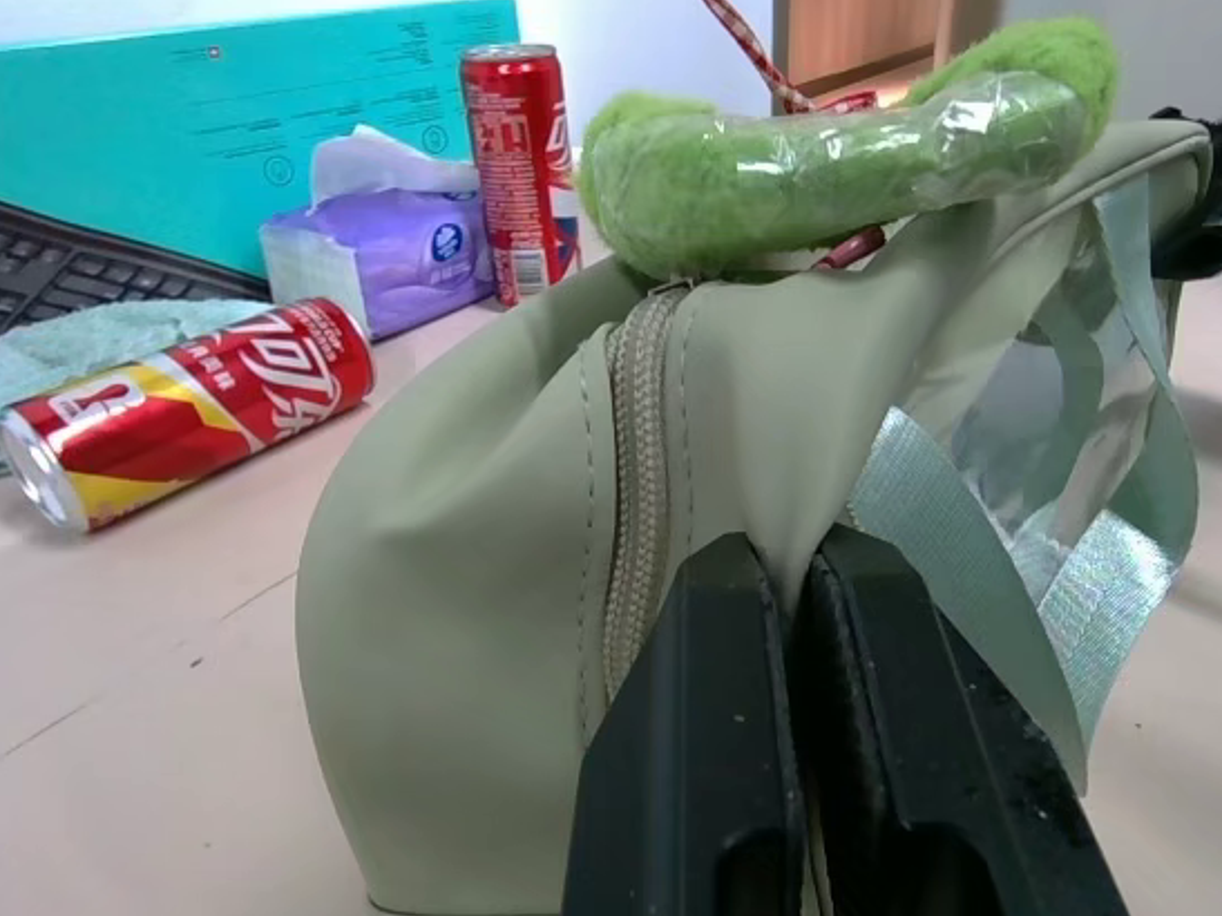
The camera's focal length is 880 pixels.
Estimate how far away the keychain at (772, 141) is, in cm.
11.9
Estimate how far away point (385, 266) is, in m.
0.47
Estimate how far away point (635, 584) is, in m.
0.11
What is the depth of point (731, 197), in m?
0.11
